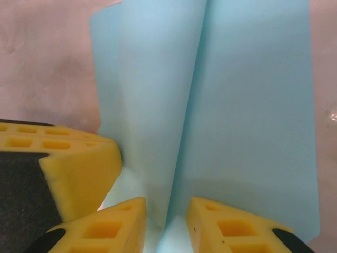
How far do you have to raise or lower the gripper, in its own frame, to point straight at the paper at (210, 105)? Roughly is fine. Up 2 in.
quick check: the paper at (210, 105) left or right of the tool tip Right.
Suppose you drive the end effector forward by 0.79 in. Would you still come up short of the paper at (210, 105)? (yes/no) No.
